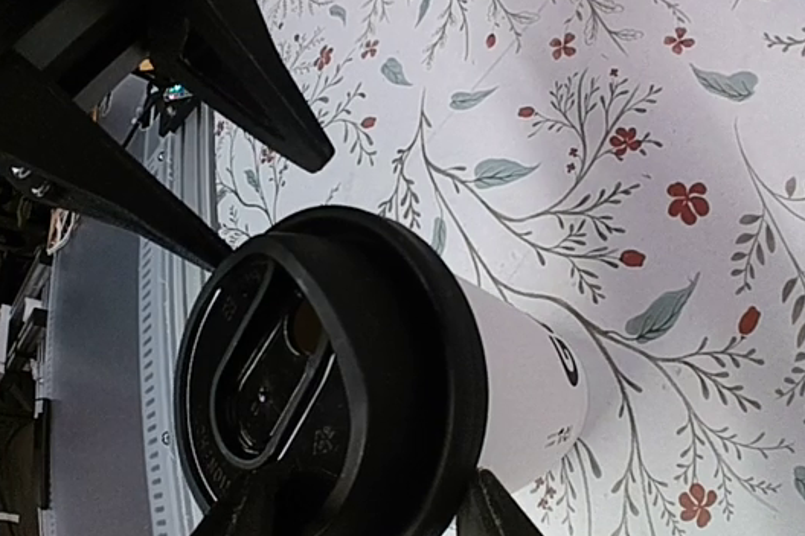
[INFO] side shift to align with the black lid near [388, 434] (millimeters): right: 4
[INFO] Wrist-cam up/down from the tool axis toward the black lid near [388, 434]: up
